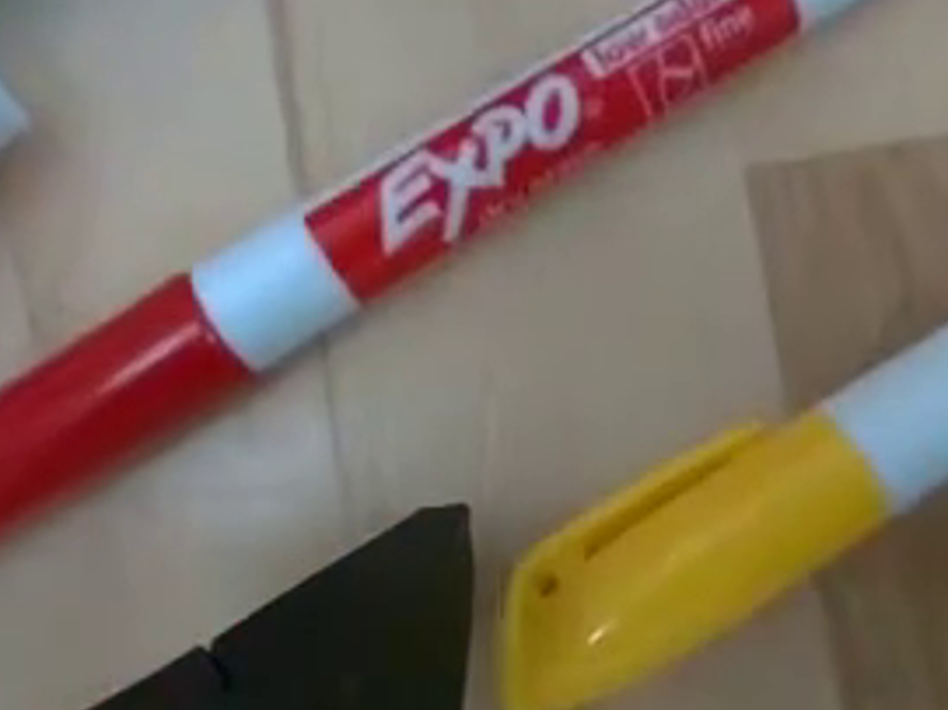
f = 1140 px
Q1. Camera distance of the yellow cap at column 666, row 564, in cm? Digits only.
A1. 9.8

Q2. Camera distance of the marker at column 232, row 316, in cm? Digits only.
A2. 9.9

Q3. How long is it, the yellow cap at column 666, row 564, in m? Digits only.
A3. 0.037

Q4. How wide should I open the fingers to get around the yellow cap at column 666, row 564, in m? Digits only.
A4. 0.015

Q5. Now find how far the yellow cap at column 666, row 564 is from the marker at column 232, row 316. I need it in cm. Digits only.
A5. 4.4

